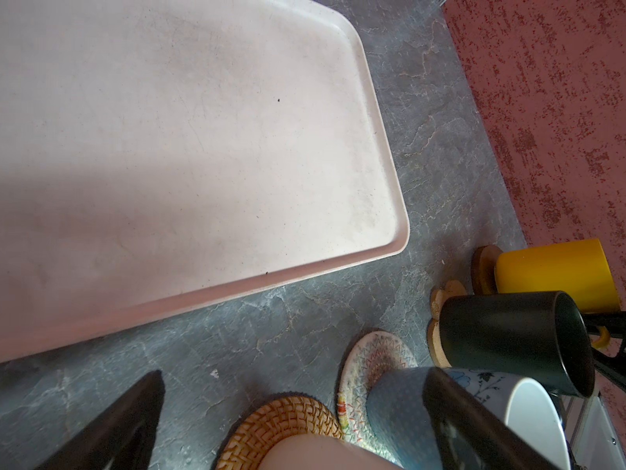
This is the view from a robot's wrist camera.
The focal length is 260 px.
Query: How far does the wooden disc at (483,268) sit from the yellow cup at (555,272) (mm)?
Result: 74 mm.
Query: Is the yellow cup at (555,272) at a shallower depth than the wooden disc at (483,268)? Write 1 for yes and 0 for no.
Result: 1
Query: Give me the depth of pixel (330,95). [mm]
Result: 289 mm.
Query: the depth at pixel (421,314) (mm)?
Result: 303 mm.
